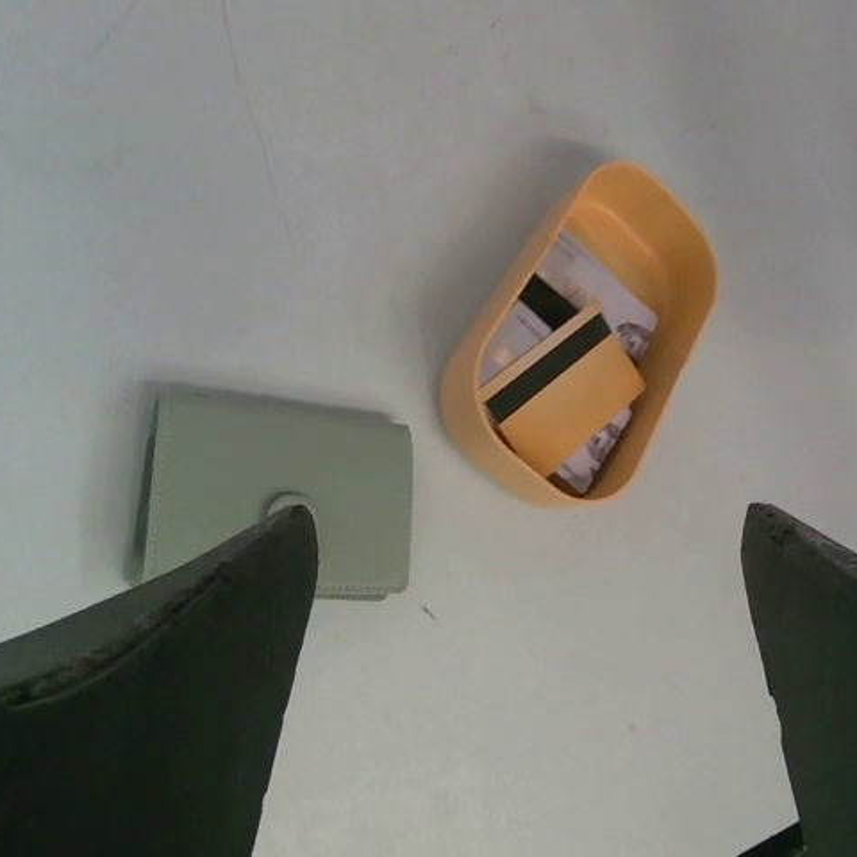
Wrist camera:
forward reach from the jaw tips to the orange tray seen at (624, 215): 30 cm
lateral gap from the jaws to the orange tray seen at (624, 215): 5 cm right
